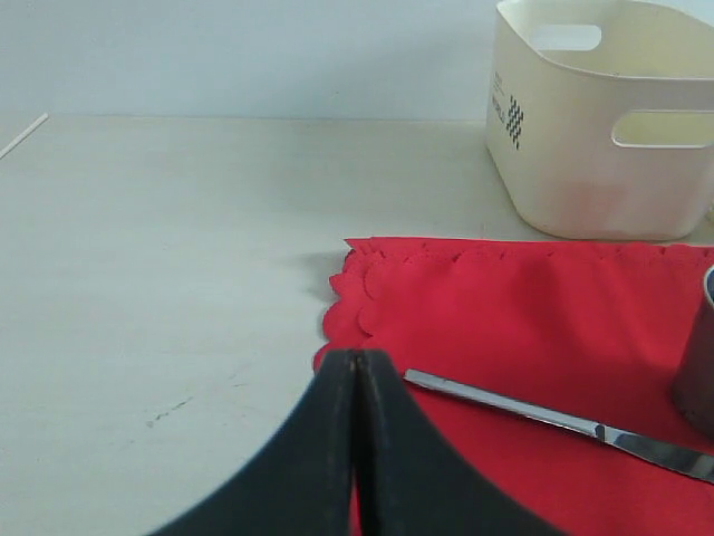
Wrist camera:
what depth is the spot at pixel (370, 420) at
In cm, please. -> 8.7 cm from the camera.
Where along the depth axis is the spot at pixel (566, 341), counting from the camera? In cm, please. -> Looks like 36.0 cm.
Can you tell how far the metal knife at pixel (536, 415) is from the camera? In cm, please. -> Maybe 30.4 cm.
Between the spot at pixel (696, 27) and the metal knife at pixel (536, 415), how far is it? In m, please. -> roughly 0.406 m
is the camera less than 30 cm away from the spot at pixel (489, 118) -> no
